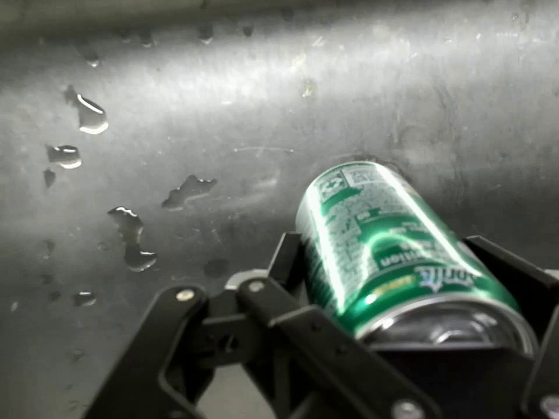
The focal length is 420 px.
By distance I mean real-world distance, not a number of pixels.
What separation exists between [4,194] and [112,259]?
5.7cm

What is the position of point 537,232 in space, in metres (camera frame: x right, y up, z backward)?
(0.130, -0.012, -0.207)

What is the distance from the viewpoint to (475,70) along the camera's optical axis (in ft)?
0.632

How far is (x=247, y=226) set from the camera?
21.0 cm

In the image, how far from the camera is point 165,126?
200mm

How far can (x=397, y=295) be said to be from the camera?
108mm

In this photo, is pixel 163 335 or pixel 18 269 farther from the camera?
pixel 18 269

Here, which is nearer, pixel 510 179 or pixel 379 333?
pixel 379 333

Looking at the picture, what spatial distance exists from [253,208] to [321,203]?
55 millimetres

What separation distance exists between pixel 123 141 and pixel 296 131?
0.080 meters

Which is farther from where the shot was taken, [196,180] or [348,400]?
[196,180]

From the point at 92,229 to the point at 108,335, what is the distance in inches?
2.17

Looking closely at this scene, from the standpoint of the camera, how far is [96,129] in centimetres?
20.0

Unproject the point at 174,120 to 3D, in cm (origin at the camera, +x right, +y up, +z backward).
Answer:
(-4.8, 4.1, -19.9)

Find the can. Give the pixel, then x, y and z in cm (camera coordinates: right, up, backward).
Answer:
(385,232), at (3.2, -0.7, -12.9)

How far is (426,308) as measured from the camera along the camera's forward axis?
0.346ft

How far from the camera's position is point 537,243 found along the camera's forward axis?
0.684 feet

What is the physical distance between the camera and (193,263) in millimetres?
214
